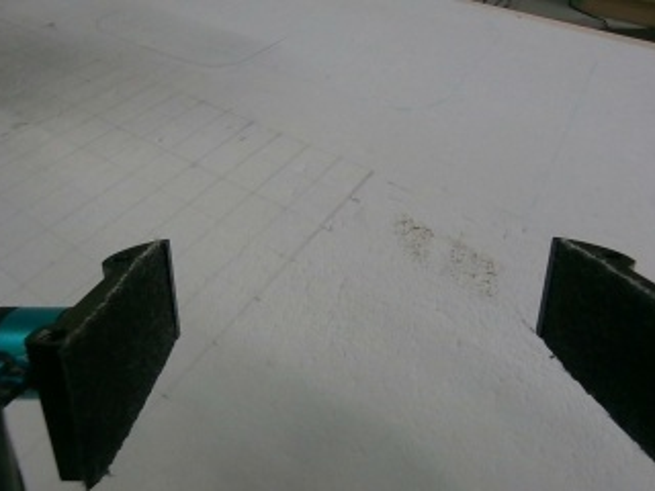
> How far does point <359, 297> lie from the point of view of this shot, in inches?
6.8 in
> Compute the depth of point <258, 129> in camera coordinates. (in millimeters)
248 mm
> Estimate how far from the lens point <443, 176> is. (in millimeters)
227 mm
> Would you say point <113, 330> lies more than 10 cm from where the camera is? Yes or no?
no
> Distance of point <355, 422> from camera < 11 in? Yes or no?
yes
